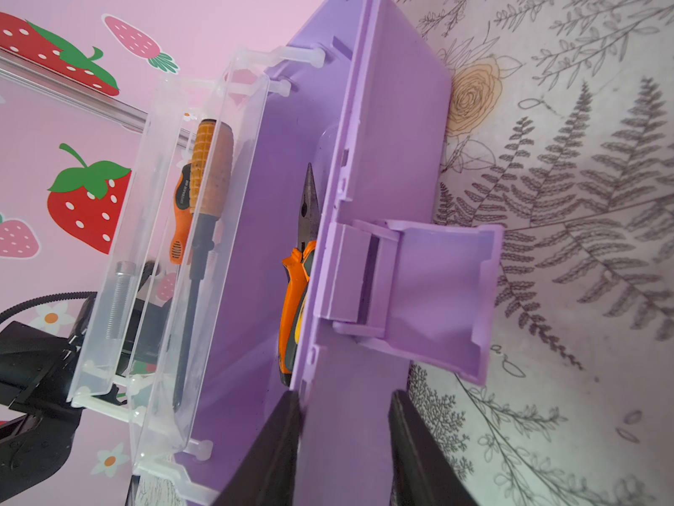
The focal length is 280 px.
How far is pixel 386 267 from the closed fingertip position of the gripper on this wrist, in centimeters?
4.9

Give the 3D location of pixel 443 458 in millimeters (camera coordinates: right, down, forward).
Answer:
(25, 45, 66)

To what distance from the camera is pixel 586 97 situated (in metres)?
0.11

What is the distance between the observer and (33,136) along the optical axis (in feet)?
1.79

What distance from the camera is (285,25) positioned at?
32.6 centimetres

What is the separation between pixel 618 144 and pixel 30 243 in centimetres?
81.4

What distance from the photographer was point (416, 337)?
101 mm

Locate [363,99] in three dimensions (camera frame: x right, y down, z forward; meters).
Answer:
(0.010, -0.056, 0.108)

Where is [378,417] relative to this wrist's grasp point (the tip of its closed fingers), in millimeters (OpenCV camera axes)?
(15, 16, 25)

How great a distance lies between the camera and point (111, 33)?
16.18 inches

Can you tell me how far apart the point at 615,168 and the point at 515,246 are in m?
0.04

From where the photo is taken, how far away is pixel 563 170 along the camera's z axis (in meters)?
0.11

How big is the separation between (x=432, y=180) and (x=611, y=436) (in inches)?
4.57

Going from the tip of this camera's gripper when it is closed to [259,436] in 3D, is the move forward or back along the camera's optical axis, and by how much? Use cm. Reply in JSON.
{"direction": "back", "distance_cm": 2.0}

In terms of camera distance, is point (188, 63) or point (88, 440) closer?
point (188, 63)

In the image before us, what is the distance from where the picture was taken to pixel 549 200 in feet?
0.37

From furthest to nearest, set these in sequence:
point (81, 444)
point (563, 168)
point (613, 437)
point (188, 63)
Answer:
point (81, 444)
point (188, 63)
point (563, 168)
point (613, 437)

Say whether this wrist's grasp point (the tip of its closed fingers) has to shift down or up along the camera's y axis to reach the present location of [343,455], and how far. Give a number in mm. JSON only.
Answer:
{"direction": "down", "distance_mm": 21}

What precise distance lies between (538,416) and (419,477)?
0.229 feet

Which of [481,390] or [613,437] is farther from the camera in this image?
[481,390]

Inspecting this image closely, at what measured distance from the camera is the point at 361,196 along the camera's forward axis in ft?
0.37

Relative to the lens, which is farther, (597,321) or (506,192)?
(506,192)

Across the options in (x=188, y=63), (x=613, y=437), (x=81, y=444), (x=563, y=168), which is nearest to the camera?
(x=613, y=437)

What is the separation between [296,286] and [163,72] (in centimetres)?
49.5

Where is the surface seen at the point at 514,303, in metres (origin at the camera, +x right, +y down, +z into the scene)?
(0.074, 0.019, 0.116)

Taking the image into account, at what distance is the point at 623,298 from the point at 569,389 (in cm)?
3.4

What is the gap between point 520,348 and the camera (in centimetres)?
11.1
